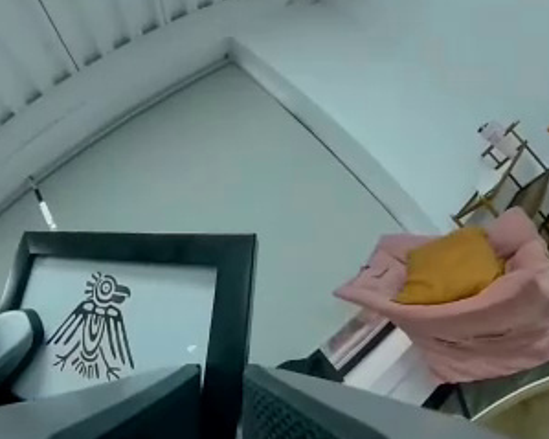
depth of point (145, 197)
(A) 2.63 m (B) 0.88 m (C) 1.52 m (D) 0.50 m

C

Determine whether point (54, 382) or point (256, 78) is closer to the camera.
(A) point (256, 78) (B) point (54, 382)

B

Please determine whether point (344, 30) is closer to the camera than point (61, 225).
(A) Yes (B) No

B

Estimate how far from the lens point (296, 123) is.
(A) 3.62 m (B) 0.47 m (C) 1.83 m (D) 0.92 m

C

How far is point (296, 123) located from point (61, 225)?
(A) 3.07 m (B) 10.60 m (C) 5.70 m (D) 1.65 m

D

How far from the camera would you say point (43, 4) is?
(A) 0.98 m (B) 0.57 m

A

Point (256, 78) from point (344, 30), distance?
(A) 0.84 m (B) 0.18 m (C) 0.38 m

A

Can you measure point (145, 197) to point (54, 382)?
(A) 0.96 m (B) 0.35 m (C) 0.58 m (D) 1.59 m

D

